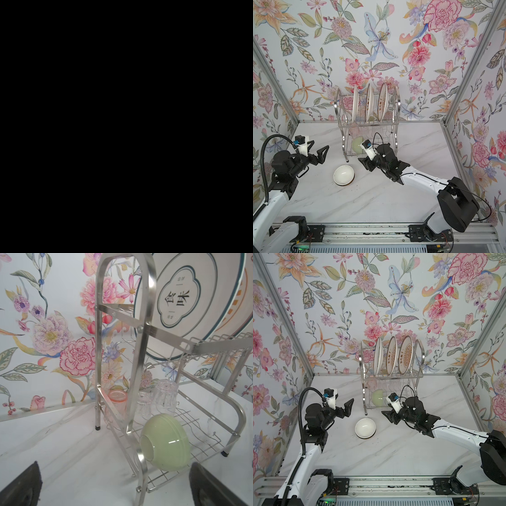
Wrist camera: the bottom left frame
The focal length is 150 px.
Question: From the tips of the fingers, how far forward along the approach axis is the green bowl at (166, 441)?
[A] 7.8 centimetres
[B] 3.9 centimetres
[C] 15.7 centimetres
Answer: [C] 15.7 centimetres

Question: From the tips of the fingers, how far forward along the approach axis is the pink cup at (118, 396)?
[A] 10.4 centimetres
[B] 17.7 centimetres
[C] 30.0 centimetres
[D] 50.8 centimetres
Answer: [C] 30.0 centimetres

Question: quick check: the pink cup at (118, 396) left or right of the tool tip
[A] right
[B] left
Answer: [A] right

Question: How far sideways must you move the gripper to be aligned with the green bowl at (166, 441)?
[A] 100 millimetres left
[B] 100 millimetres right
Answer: [B] 100 millimetres right

